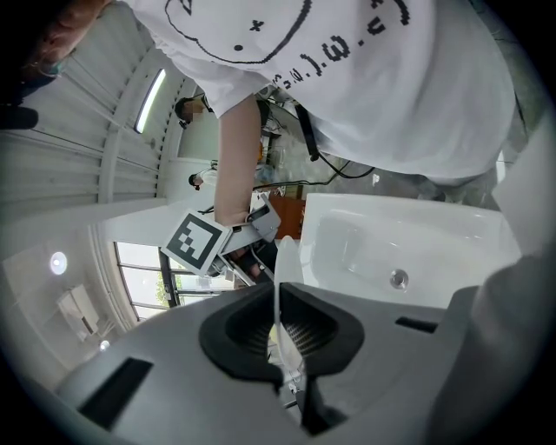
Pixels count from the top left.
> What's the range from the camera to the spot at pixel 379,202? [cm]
29.9 cm
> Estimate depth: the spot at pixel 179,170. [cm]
281.3 cm
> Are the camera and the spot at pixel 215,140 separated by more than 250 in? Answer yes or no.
No
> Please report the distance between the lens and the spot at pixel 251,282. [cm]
15.7 cm
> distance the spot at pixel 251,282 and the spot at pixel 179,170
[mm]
3859 mm
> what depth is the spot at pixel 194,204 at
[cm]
310.3 cm
